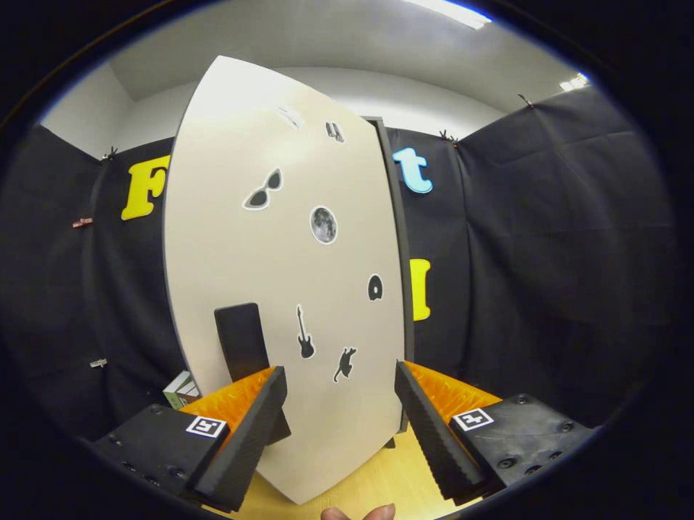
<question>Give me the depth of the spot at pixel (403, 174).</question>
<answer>0.989 metres.</answer>
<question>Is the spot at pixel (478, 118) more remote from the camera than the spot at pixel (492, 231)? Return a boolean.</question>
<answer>True</answer>
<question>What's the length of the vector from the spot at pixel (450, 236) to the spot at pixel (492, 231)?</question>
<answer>0.216 metres.</answer>
